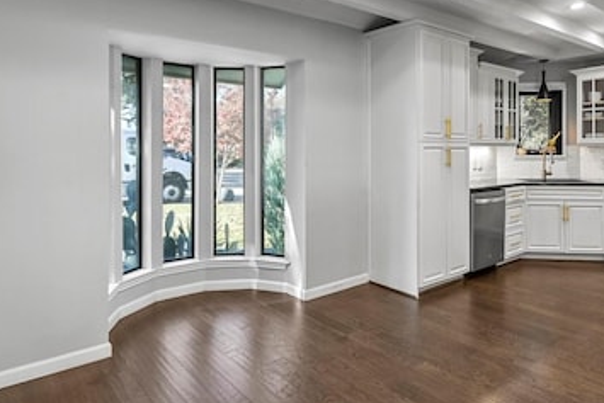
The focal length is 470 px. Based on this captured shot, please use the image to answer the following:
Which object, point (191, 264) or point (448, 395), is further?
point (191, 264)

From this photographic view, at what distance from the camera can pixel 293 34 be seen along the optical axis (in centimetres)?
410

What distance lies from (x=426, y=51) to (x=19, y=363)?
3849 millimetres

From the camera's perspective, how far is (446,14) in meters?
4.26

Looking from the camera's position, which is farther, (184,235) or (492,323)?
(184,235)

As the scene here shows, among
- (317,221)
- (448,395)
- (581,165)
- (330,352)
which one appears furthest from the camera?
(581,165)

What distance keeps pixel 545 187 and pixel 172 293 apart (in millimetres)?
4416

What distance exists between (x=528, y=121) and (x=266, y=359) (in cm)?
498

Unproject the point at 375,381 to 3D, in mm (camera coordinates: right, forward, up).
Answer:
(449, 2870, -1048)

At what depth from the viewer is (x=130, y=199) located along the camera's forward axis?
421 centimetres

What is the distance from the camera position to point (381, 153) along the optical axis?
4595mm

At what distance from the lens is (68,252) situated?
3181mm

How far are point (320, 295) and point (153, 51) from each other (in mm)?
2597

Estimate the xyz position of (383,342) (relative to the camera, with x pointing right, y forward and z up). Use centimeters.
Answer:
(60, 341, -98)

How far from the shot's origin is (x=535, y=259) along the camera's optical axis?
224 inches

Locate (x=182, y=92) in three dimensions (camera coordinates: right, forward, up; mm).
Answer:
(-1107, 4447, 1049)

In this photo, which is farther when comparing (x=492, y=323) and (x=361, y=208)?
(x=361, y=208)

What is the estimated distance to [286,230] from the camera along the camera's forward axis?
14.9ft

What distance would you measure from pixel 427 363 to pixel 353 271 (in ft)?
5.68

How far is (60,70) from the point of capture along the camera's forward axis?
3.03 m

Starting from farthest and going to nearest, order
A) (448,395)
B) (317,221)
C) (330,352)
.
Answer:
(317,221) > (330,352) > (448,395)

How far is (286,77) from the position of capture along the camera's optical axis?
4.38 m

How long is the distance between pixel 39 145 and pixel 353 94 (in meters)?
2.74
